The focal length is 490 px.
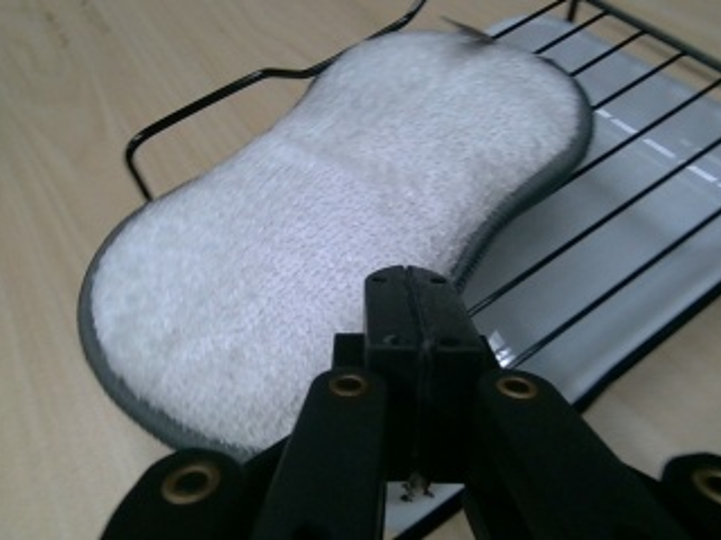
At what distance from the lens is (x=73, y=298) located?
203 millimetres

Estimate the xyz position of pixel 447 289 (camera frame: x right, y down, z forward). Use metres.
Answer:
(0.016, 0.004, 0.093)

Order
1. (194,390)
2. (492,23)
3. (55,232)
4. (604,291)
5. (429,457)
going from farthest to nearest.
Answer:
1. (492,23)
2. (55,232)
3. (604,291)
4. (194,390)
5. (429,457)

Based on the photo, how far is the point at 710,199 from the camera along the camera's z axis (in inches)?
7.04

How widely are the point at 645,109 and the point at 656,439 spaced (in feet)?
0.440

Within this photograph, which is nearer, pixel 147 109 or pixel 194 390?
pixel 194 390

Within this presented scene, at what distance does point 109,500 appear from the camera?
6.29 inches

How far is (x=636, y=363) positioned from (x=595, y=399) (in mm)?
18

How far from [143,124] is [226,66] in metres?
0.056

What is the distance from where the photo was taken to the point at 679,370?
15.4 centimetres

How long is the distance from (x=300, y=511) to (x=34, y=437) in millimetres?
172

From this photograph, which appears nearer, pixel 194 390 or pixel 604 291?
pixel 194 390

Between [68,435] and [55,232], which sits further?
[55,232]

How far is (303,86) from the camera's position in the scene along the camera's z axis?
250 mm

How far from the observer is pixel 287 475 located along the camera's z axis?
0.175 ft

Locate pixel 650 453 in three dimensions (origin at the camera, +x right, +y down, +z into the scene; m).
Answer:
(0.085, 0.054, 0.144)

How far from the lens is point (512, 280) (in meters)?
0.175

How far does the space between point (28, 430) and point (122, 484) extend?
4.6 cm

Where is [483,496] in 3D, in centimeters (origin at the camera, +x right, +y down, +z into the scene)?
(1.8, 3.2, 7.0)

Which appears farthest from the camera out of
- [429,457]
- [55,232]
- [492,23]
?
[492,23]

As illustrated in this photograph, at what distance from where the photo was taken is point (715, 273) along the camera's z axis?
16.6 cm

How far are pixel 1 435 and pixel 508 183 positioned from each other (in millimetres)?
198

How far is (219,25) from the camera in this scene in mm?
288
